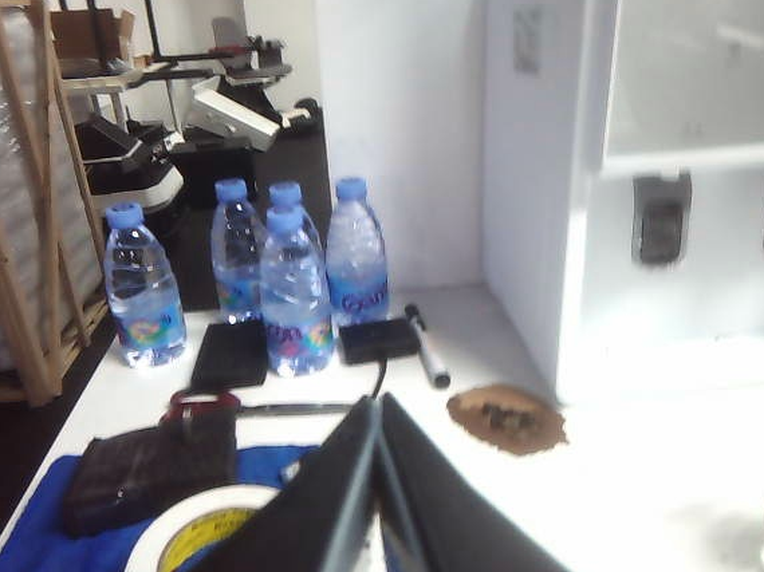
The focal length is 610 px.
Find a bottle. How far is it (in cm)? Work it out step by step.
Location: (141, 284)
Edge pixels: (120, 204), (160, 363)
Size in the image = √((160 − 120)² + (363 − 204)²) = 164 px
Actual size ≈ 16.8 cm
Distance = focal length × actual size / size in the image = 610 × 16.8 / 164 = 62.5 cm
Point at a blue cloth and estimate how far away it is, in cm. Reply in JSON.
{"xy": [39, 552], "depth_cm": 41.0}
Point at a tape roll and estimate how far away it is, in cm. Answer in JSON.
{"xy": [207, 516], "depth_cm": 39.2}
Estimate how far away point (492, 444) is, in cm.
50.2
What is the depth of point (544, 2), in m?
0.460
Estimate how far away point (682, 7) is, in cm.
36.8
